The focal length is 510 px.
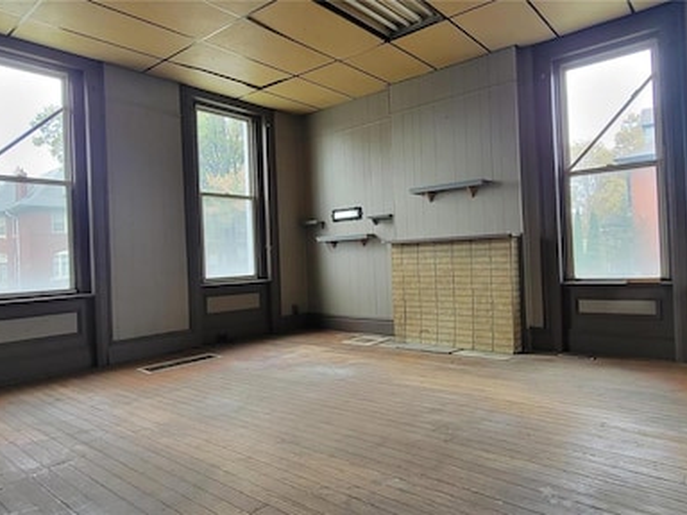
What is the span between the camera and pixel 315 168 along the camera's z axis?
7.46 m

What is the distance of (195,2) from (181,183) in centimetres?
236

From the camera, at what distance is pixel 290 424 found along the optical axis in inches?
127

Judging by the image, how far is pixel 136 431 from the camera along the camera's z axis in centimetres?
317

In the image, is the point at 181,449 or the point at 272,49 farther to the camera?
the point at 272,49

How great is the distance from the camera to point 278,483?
2372 millimetres

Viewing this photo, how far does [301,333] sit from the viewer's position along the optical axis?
23.4ft

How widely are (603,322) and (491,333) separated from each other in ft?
3.52

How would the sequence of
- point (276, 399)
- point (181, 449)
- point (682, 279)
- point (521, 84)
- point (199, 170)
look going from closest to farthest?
point (181, 449) → point (276, 399) → point (682, 279) → point (521, 84) → point (199, 170)

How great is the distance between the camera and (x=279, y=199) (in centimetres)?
728

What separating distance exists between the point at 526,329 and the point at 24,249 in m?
5.08

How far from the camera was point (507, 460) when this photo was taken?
100.0 inches

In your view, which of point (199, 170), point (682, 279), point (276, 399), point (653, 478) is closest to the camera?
point (653, 478)

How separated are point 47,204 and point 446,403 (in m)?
4.24

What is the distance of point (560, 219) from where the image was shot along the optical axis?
17.2 feet

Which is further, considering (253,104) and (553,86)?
(253,104)

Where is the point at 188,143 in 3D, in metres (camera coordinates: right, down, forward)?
(-1.88, -1.38, 6.14)

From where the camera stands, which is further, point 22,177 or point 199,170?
point 199,170

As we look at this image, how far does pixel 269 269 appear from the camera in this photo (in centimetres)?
715

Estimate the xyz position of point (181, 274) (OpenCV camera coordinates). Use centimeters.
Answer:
(-194, 20, 605)

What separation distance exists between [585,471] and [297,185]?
5860 millimetres

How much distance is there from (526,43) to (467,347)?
128 inches

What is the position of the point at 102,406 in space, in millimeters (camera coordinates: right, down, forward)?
(-1791, 1110, 3759)
